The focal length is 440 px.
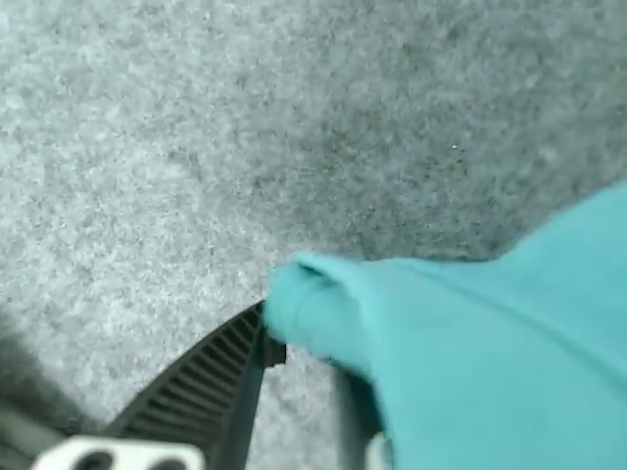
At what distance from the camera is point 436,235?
156mm

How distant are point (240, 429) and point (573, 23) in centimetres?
15.9

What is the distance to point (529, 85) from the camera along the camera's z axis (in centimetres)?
15.1

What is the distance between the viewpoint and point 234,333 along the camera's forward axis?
0.371ft

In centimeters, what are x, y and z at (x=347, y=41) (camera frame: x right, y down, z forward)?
(1.4, -6.3, 14.8)

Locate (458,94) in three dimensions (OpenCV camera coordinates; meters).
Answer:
(0.052, -0.046, 0.151)

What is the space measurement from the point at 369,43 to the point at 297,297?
8.8 centimetres

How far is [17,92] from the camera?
0.149 m

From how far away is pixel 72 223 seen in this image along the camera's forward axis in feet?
0.508

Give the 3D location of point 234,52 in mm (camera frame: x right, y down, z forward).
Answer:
(-23, -60, 148)

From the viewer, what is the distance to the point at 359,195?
15.5 cm

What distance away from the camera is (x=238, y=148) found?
15.3 centimetres

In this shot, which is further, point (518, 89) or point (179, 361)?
point (518, 89)

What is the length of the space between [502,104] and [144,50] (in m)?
0.121

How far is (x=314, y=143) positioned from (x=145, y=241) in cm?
6.9

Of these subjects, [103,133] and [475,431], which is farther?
[103,133]

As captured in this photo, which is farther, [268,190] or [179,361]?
[268,190]

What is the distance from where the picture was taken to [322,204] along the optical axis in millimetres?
155

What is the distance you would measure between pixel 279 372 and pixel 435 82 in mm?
113

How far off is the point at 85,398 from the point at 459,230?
146 mm

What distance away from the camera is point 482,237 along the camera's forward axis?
0.513 feet
